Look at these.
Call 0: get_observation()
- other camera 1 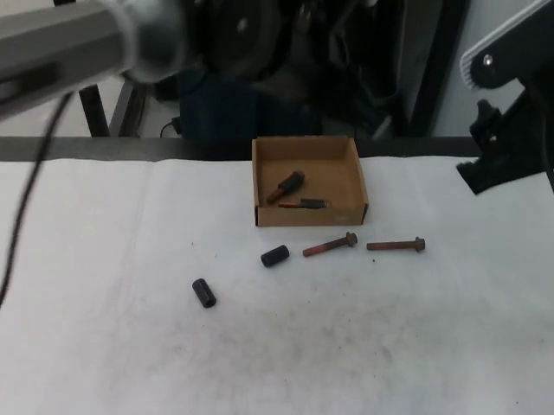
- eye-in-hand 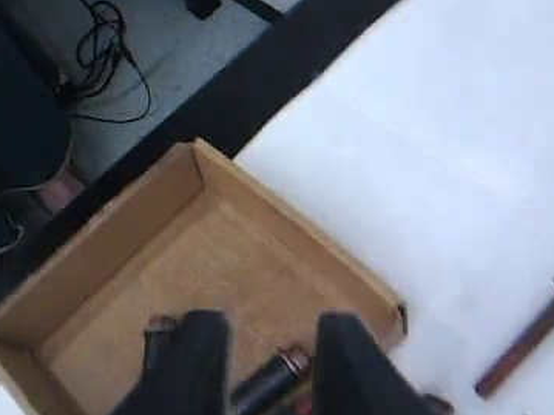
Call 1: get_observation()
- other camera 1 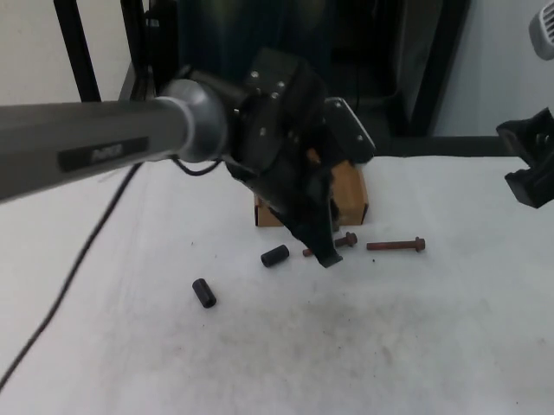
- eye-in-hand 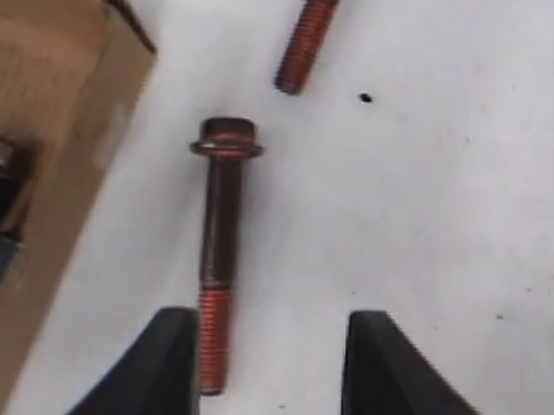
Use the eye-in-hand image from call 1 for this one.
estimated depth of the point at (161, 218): 22.0cm
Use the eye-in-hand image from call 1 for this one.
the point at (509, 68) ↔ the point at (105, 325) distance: 13.4cm
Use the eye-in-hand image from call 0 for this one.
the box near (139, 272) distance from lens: 42.7cm
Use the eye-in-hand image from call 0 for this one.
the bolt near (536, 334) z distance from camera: 35.5cm
